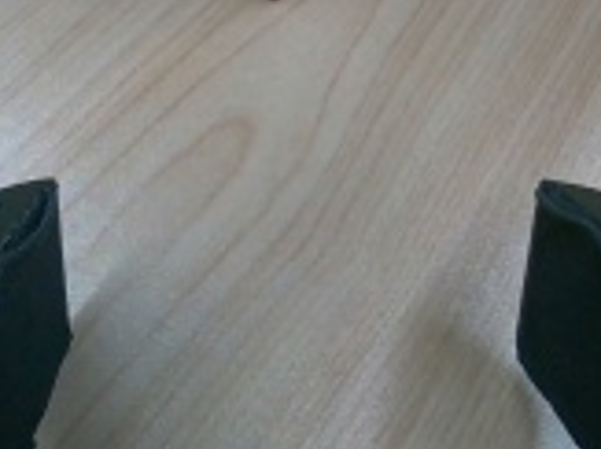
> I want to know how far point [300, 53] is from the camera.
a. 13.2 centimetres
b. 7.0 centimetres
a. 13.2 centimetres
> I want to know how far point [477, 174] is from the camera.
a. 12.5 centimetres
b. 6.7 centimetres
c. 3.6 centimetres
a. 12.5 centimetres
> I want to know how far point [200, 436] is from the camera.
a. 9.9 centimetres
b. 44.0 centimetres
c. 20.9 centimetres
a. 9.9 centimetres
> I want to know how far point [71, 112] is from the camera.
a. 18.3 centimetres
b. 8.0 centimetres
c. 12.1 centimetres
c. 12.1 centimetres
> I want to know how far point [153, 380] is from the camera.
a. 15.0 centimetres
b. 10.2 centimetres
b. 10.2 centimetres
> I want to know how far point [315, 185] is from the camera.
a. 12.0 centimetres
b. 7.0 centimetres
a. 12.0 centimetres
